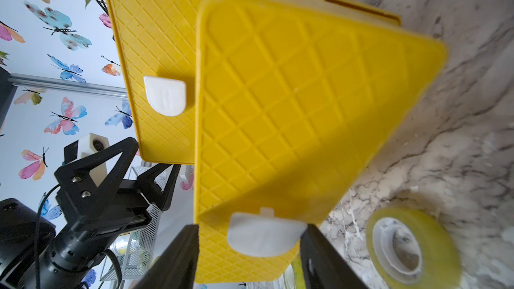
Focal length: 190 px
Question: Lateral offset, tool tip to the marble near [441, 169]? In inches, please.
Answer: 5 to the right

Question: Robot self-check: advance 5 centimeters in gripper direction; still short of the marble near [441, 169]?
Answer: no

